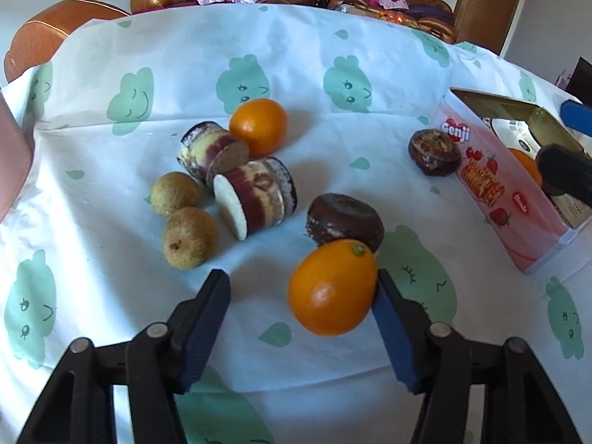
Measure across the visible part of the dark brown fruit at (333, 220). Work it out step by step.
True span ≈ 3.7 cm
Edges: (306, 217), (383, 226)
Apparent span = √((383 - 306)² + (226 - 217)²) = 78 px
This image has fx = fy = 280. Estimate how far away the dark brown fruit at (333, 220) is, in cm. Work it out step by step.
Distance = focal length · true span / apparent span = 280 · 3.7 / 78 = 13.3 cm
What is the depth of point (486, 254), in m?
0.15
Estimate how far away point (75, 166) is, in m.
0.15
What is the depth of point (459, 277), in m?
0.14
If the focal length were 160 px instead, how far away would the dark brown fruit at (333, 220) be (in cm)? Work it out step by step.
Distance = focal length · true span / apparent span = 160 · 3.7 / 78 = 7.6 cm
